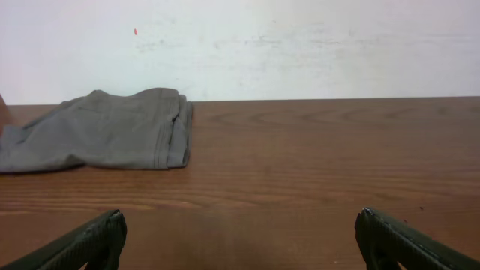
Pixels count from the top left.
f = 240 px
Looking down the gripper's axis, how far ahead of the tips is the grey cloth seen at (106,130)? 0.310 m
Is the grey cloth seen at (106,130) right of the gripper or left of it? Left
